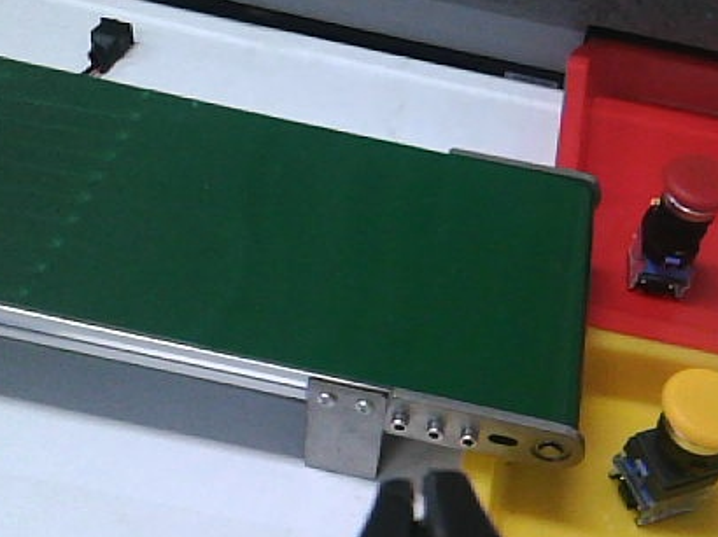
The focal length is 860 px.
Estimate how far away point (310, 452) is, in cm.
38.4
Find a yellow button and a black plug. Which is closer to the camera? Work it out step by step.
Yellow button: at (706, 406), depth: about 34.5 cm
Black plug: at (111, 41), depth: about 55.7 cm
Depths: 34.5 < 55.7
Closer to the camera: yellow button
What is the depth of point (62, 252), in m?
0.367
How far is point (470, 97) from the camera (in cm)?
58.3
